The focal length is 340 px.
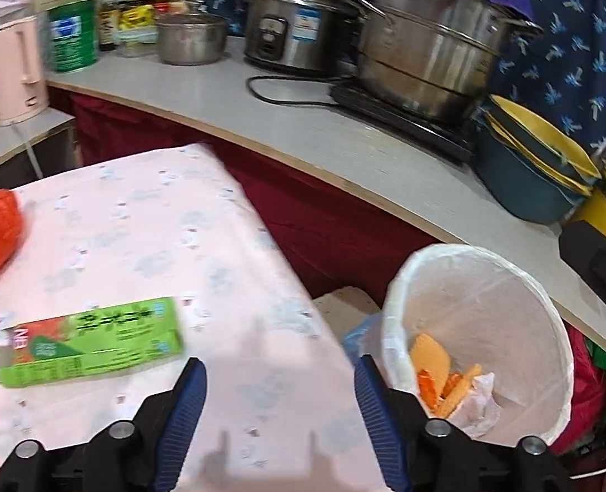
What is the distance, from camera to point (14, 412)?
0.564 feet

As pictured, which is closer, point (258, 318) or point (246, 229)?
point (258, 318)

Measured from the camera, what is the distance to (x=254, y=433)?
0.216 metres

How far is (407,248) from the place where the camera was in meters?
0.544

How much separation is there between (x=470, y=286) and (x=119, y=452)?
43.2 centimetres

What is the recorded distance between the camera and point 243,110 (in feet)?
1.733

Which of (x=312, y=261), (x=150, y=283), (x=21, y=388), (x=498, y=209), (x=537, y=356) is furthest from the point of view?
(x=312, y=261)

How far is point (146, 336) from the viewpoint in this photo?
0.763ft

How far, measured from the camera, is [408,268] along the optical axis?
1.097 ft

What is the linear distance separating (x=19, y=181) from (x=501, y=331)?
2.892 ft

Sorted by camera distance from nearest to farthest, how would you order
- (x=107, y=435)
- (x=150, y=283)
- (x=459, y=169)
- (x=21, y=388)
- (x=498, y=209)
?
(x=107, y=435) → (x=21, y=388) → (x=150, y=283) → (x=498, y=209) → (x=459, y=169)

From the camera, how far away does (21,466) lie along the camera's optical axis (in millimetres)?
45

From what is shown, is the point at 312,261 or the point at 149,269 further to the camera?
the point at 312,261

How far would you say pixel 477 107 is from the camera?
564mm

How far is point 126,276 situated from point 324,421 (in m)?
0.220

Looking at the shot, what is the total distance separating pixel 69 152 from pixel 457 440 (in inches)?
31.82

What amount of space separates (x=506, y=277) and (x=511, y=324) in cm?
6.9

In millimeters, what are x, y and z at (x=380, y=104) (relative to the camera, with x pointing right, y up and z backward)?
(140, 253, -563)

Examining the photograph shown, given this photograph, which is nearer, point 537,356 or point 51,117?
point 537,356

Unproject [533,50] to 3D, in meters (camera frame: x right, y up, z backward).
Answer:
(0.595, 0.510, -0.619)

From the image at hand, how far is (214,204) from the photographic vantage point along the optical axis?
1.249 ft

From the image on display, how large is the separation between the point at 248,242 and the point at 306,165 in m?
0.148

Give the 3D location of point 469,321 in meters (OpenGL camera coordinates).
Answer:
(0.237, -0.101, -0.435)
